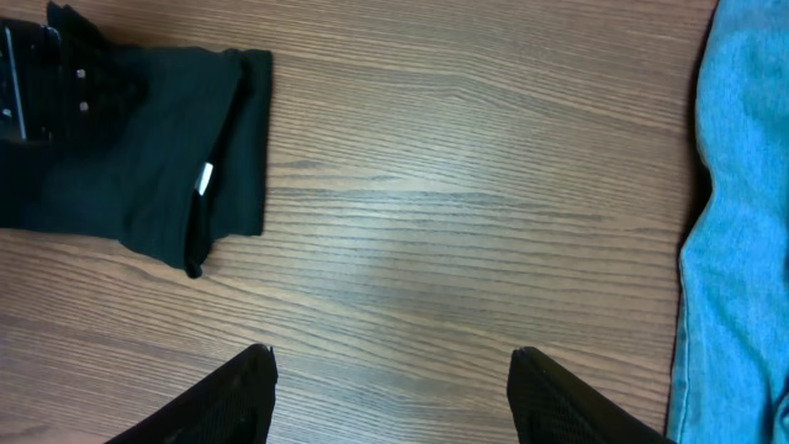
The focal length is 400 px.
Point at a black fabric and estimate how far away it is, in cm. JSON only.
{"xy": [105, 190], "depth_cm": 35.5}
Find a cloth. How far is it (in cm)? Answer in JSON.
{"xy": [730, 378], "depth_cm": 33.6}
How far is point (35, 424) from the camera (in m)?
0.364
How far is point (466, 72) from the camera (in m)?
0.364
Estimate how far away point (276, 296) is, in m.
0.362
